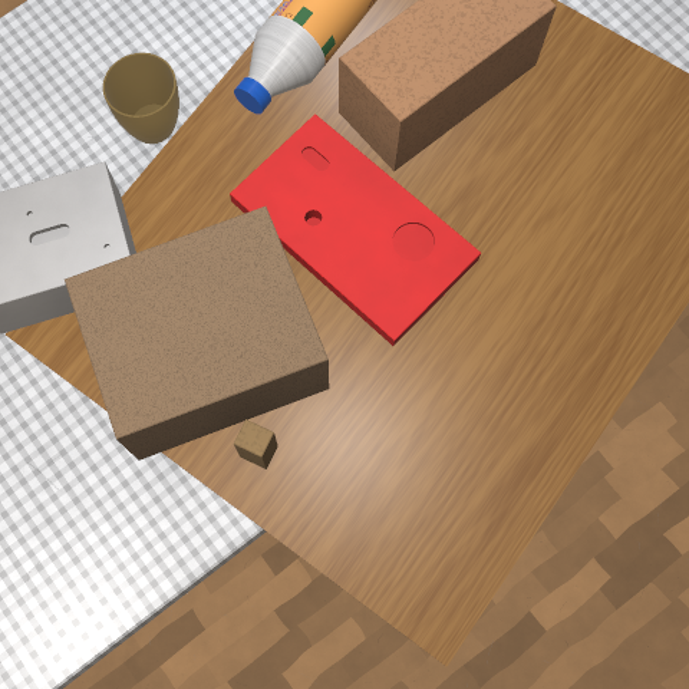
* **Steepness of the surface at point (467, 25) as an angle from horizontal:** 0°
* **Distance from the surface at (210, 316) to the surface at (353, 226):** 16 centimetres
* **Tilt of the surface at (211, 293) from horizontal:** 0°
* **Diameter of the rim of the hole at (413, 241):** 3 centimetres
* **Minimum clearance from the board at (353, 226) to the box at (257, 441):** 12 centimetres
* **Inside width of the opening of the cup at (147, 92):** 6 centimetres
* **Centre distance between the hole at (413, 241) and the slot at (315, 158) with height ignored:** 11 centimetres
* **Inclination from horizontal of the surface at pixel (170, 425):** 89°
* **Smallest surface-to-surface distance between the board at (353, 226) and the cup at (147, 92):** 8 centimetres
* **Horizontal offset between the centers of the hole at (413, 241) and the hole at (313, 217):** 8 centimetres
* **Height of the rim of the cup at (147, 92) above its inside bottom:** 6 centimetres
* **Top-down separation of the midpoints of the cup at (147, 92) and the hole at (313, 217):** 17 centimetres
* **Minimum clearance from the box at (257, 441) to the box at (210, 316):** 1 centimetre
